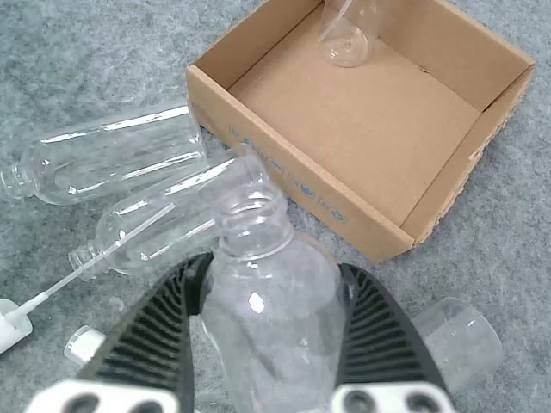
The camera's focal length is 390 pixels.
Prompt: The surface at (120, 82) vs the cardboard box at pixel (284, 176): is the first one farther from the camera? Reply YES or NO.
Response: YES

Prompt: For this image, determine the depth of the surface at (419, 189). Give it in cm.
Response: 26.6

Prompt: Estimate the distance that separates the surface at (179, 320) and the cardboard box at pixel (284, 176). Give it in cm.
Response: 14.5

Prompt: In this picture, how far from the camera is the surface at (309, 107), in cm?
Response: 28.3

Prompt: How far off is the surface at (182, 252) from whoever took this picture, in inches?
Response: 9.0

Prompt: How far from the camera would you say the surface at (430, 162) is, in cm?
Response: 27.6

